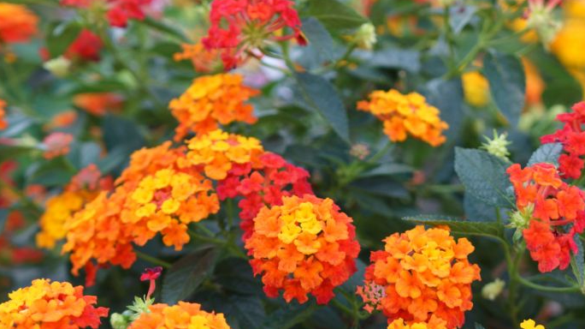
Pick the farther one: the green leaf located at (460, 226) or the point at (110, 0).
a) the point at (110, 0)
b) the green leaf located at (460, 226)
a
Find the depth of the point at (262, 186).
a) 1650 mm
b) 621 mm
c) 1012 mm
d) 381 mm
d
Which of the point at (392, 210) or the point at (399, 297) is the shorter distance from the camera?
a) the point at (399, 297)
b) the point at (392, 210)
a
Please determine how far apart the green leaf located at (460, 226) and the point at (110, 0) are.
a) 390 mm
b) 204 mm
b
